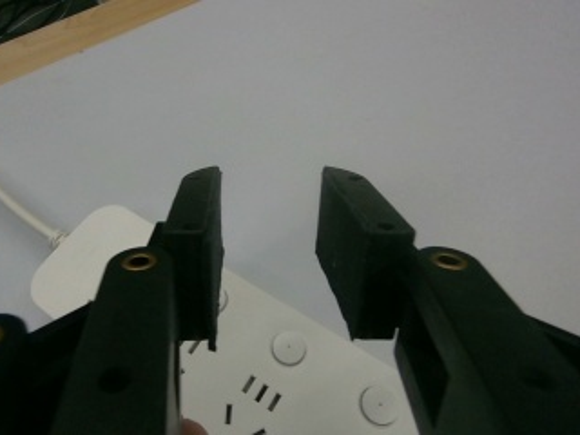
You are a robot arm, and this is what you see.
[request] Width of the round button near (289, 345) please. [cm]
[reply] 1.4 centimeters
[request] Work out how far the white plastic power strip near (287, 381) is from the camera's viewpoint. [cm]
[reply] 16.7 centimeters
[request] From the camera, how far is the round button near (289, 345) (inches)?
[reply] 6.8 inches
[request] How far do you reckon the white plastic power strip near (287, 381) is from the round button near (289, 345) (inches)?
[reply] 0.6 inches
